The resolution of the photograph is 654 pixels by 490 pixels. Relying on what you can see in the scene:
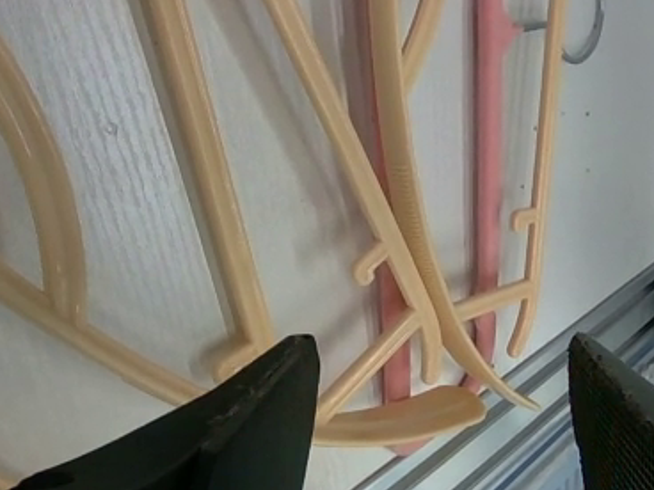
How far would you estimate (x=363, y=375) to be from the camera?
0.24 meters

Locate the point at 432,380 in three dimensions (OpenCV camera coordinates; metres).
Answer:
(0.042, 0.053, 0.269)

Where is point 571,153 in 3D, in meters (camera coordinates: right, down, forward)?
(0.122, -0.046, 0.335)

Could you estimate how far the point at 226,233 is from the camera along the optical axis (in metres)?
0.21

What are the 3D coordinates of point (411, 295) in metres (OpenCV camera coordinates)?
(0.031, 0.018, 0.249)

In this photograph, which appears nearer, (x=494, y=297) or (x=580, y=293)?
(x=494, y=297)

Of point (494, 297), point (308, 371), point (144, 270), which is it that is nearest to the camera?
point (308, 371)

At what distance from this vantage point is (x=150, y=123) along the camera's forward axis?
0.645 ft

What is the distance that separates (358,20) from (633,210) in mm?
242

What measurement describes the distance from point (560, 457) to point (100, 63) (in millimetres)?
338

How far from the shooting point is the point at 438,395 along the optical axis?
284 mm

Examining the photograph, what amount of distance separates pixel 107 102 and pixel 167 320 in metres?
0.07

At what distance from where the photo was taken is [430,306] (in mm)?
258

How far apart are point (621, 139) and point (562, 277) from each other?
0.08 m

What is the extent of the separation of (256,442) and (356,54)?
0.16 meters

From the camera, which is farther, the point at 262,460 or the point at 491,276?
the point at 491,276

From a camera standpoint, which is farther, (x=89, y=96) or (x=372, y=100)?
(x=372, y=100)

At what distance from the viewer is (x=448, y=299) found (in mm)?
261

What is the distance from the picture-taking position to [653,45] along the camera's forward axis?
1.195 feet

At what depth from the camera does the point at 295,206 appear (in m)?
0.23

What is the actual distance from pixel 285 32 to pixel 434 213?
0.11 m

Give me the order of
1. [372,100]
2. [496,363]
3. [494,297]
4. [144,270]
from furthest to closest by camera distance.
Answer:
[496,363] → [494,297] → [372,100] → [144,270]

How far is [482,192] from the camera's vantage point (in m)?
0.29
